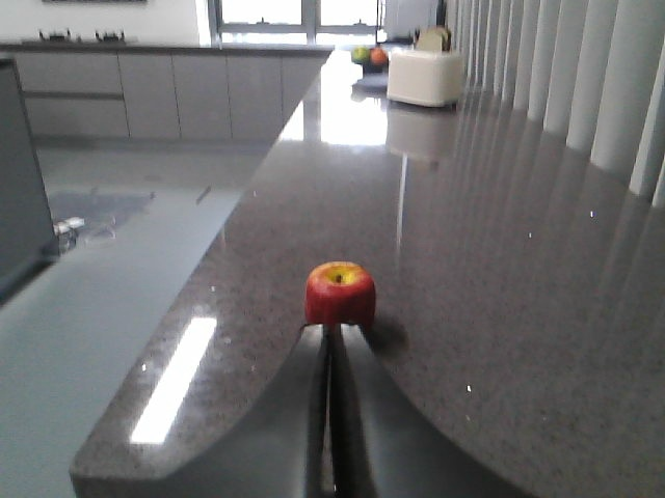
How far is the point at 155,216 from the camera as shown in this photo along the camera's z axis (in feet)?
9.946

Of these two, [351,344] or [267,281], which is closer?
[351,344]

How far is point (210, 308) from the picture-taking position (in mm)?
523

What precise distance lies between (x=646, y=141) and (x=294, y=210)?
23.11 inches

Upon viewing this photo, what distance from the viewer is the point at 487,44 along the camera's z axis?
76.88 inches

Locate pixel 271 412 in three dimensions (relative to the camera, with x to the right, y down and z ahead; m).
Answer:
(-0.009, 0.030, 0.085)

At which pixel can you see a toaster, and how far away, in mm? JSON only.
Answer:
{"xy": [426, 76], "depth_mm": 1536}

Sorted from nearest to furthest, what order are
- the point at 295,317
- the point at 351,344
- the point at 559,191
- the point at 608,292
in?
1. the point at 351,344
2. the point at 295,317
3. the point at 608,292
4. the point at 559,191

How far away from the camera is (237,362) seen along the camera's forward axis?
0.443 metres

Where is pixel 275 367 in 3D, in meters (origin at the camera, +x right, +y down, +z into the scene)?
(-0.045, 0.117, 0.434)

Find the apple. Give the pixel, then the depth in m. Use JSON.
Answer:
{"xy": [341, 295], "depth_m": 0.452}

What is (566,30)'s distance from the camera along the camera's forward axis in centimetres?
120.3

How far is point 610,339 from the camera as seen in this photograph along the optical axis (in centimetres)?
48.9

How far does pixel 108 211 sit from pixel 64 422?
181.3 centimetres

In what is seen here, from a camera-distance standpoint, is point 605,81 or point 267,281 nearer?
point 267,281

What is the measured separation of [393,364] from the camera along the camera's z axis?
0.445 m

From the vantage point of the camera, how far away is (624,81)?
3.063 feet

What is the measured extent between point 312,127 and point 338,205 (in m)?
0.586

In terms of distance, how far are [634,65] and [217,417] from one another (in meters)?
0.920
